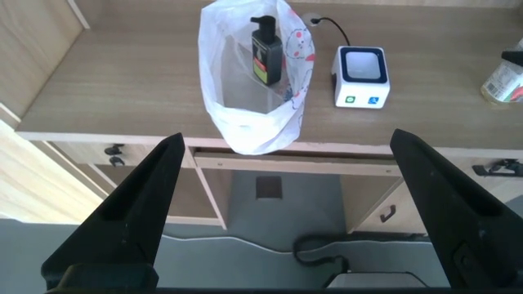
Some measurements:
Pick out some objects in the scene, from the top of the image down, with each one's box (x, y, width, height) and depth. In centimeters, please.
- white plastic bag: [199, 0, 116, 154], 41.3 cm
- black pump bottle: [251, 16, 32, 70], 51.3 cm

